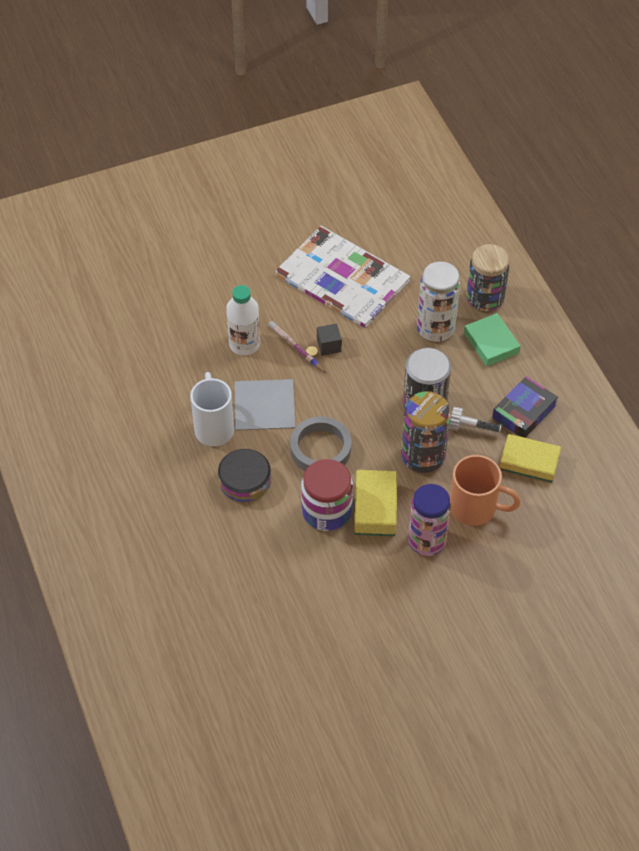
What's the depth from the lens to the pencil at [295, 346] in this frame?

2.66 metres.

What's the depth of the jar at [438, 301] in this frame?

2.59 metres.

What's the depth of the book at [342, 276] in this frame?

2.75 metres.

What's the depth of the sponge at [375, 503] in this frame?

2.45 metres.

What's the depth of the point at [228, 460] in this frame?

2.50 metres.

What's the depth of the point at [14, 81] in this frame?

4.20 metres.

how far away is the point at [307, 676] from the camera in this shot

2.32 metres.

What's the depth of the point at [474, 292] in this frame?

2.69 metres.

